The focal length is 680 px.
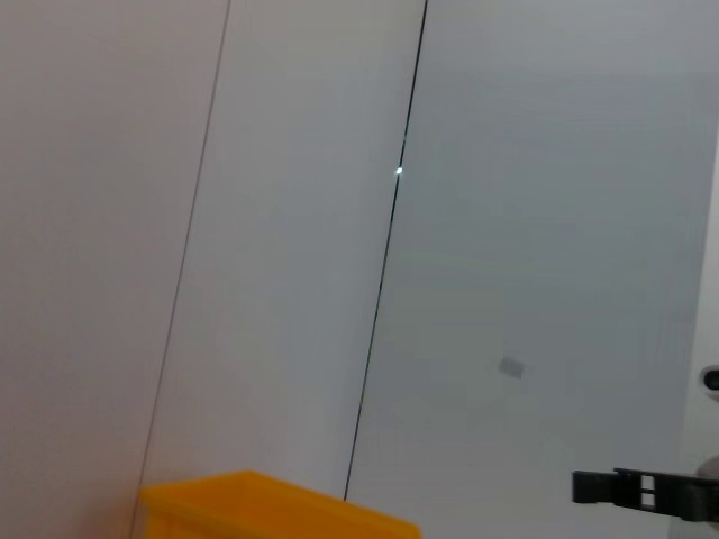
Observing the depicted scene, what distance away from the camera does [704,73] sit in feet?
2.81

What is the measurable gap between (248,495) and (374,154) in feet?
1.56

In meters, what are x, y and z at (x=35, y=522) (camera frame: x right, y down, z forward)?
(-0.234, 0.185, 0.510)

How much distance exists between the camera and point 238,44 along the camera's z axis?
647 mm

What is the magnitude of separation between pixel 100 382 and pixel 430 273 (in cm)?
51.3

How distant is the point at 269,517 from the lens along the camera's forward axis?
62.3 cm

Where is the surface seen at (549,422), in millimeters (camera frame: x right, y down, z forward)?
(246, 188, 857)

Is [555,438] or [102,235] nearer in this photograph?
[102,235]

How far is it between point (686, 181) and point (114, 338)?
2.249 ft

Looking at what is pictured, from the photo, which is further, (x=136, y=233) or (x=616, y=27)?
(x=616, y=27)

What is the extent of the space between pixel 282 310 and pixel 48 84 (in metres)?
0.36

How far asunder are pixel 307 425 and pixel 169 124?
16.57 inches

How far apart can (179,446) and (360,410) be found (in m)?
0.37

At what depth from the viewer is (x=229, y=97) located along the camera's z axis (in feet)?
2.11

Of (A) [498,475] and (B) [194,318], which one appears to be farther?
(A) [498,475]

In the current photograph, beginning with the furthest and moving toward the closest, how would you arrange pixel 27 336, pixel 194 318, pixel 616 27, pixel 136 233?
pixel 616 27, pixel 194 318, pixel 136 233, pixel 27 336

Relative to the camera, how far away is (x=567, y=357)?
33.85 inches

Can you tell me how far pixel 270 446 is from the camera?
77.6 centimetres

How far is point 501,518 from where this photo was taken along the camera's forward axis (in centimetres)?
86.6

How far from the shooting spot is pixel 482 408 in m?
0.89

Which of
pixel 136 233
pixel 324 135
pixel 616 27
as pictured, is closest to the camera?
pixel 136 233

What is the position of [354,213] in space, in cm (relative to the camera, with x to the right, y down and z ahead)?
(0.3, -7.6, 88.1)

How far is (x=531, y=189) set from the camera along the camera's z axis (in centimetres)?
91.2
